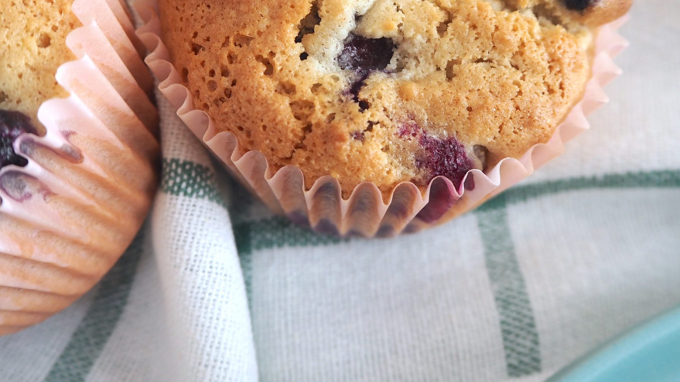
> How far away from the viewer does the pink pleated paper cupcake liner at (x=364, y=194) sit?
Maybe 11.4 cm.
